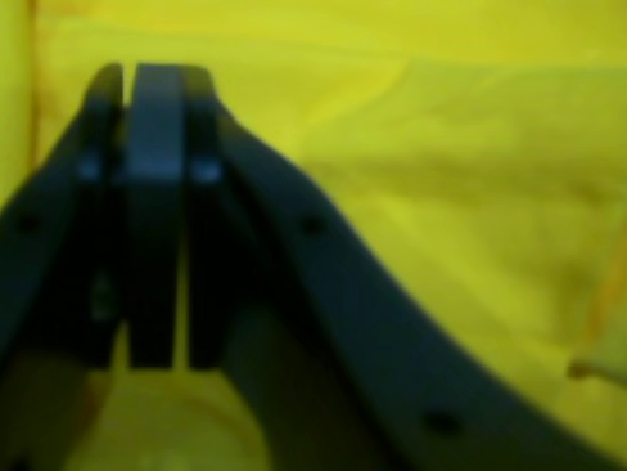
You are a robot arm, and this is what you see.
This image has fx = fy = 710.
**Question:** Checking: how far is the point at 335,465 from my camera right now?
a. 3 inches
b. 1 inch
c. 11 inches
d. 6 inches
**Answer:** a.

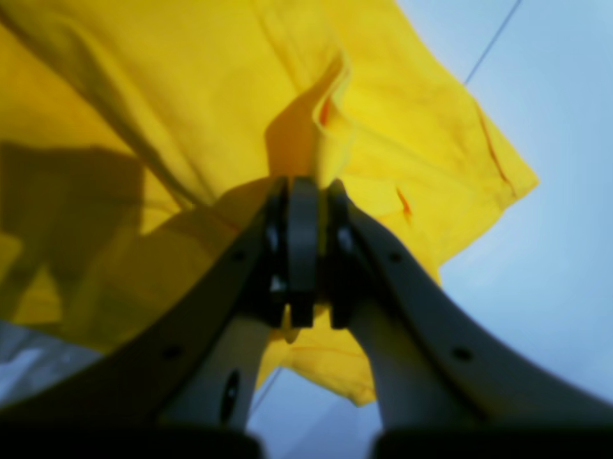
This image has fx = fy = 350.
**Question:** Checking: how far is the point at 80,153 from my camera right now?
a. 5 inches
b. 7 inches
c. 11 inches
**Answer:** a.

